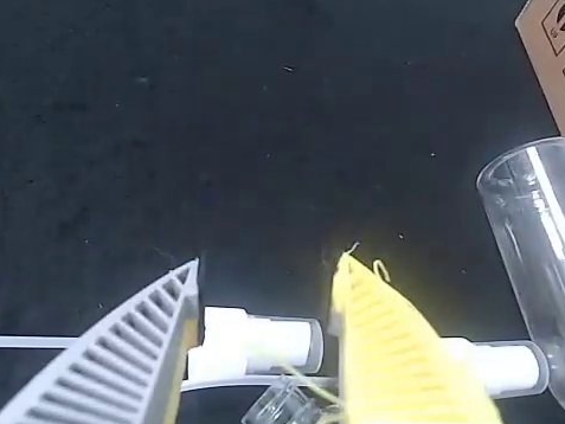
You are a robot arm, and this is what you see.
The point at x=129, y=63 appears at a camera distance of 32cm.
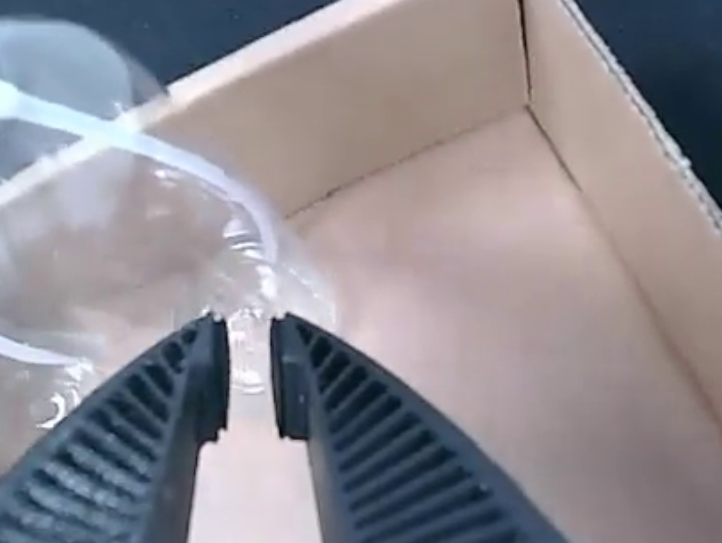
The point at x=541, y=232 appears at a camera distance of 16cm.
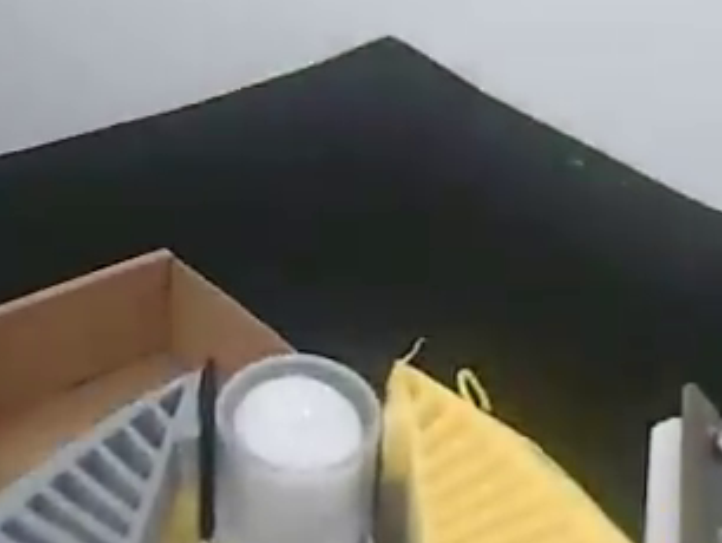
The point at x=1, y=88 appears at a camera distance of 127cm.
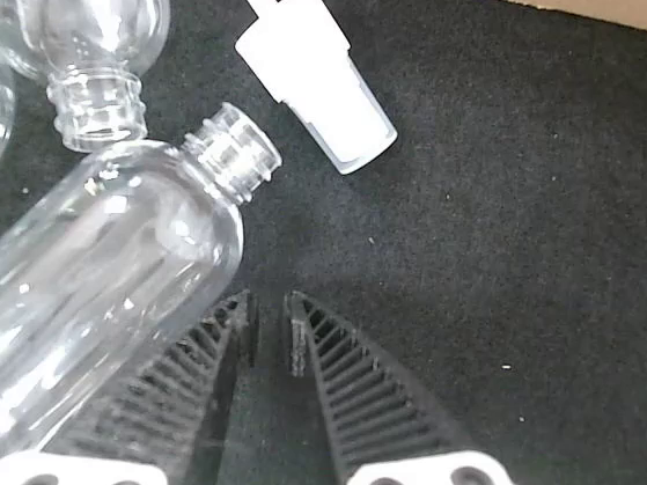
The point at x=497, y=126 appears at a camera distance of 16cm.
